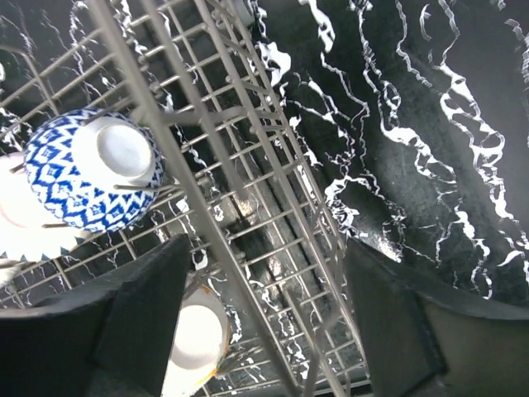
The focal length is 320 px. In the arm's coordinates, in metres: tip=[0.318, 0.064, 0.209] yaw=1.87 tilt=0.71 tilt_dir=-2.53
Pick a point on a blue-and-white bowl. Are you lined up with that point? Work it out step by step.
Blue-and-white bowl: pixel (76, 161)
Going straight down, the gripper lands at: (313, 184)
Gap right in the picture ≈ -0.167 m
Gap up in the picture ≈ 0.031 m
Picture right, in the arm's axes = (cos(yaw), sin(yaw)) = (cos(1.87), sin(1.87)) = (-0.295, 0.956)
Picture up, in the arm's axes = (-sin(yaw), cos(yaw)) = (-0.956, -0.295)
Move = gap right * picture right + gap up * picture up = -0.167 * (-0.295, 0.956) + 0.031 * (-0.956, -0.295) = (0.020, -0.169) m
New position = tip + move = (0.318, 0.064) + (0.020, -0.169) = (0.338, -0.105) m
Length of the move = sqrt(0.020^2 + (-0.169)^2) = 0.170 m
Lined up (within 0.02 m)? 0.170 >= 0.02, so no
